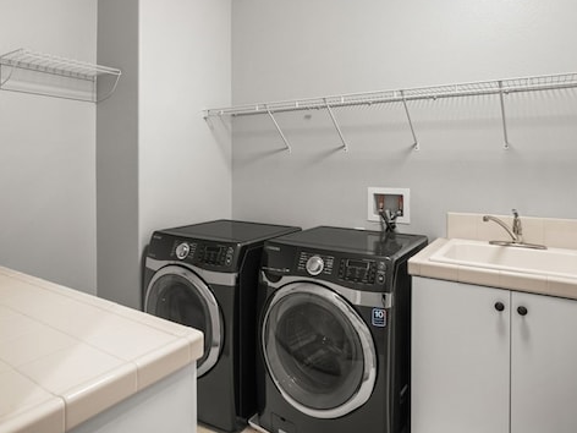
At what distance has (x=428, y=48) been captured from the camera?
2227 mm

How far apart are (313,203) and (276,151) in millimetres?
457

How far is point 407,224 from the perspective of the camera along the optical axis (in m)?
2.36

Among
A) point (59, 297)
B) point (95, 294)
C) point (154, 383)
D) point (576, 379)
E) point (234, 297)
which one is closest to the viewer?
point (154, 383)

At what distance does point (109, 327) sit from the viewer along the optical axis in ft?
3.13

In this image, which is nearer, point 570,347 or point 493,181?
point 570,347

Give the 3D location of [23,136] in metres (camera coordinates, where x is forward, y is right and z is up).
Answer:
(2.17, -1.45, 0.44)

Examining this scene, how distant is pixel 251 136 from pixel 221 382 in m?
1.64

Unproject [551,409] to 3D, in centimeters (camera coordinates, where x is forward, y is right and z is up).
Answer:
(153, 95, -69)

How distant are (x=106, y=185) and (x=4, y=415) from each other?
206 cm

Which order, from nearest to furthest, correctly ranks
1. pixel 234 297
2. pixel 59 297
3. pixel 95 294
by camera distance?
pixel 59 297
pixel 234 297
pixel 95 294

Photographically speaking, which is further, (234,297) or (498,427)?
(234,297)

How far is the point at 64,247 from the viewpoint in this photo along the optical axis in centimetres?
241

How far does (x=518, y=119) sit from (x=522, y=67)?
9.7 inches

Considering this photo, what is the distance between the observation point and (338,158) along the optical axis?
8.39ft

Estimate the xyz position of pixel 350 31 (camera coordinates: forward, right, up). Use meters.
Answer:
(2.46, 0.37, 1.12)

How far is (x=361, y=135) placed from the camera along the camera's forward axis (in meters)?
2.46

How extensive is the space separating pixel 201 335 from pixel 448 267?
1127mm

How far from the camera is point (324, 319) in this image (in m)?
1.83

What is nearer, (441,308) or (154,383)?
(154,383)

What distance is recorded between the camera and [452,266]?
5.51ft

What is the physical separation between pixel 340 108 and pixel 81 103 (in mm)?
1606

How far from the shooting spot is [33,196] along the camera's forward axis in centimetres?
224
